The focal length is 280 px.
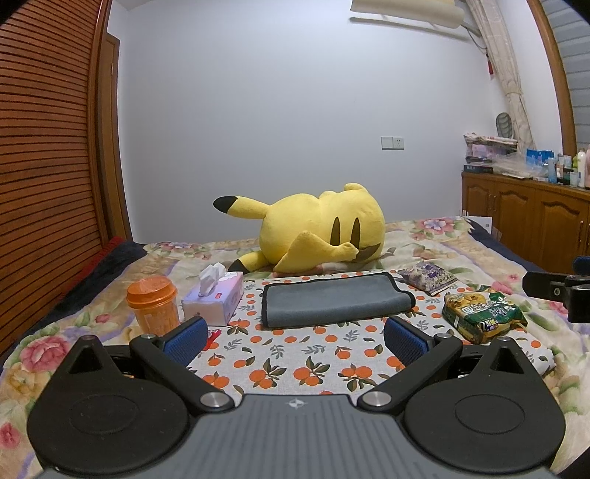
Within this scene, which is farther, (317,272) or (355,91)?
(355,91)

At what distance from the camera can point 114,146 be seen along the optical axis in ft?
5.153

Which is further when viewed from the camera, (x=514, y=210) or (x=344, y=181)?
(x=344, y=181)

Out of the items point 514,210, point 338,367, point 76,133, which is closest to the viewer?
point 338,367

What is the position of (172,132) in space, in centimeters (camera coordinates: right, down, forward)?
(-89.0, -86.9, 166.5)

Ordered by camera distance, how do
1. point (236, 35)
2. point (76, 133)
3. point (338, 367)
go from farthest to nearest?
point (236, 35)
point (76, 133)
point (338, 367)

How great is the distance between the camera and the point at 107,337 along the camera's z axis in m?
0.460

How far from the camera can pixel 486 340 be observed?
0.372 m

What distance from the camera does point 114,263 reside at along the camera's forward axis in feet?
2.557

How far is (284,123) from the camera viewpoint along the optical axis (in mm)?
1691

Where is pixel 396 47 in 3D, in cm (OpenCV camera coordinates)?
(73.6, -155.0, 150.9)

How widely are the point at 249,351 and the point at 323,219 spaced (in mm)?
485

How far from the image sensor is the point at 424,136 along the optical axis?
5.657 ft

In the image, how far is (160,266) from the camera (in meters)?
0.850

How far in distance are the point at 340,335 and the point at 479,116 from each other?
7.319 ft

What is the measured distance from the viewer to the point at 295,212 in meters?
0.795

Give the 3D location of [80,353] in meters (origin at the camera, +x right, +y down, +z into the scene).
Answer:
(-0.075, 0.034, 0.068)

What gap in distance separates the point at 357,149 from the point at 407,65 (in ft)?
2.685

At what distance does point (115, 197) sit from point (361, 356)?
1.958m

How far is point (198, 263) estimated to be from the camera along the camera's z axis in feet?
3.046

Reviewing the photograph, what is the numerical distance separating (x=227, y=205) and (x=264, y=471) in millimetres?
806

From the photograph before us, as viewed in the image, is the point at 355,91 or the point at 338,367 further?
the point at 355,91

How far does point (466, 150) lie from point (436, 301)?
1830 millimetres
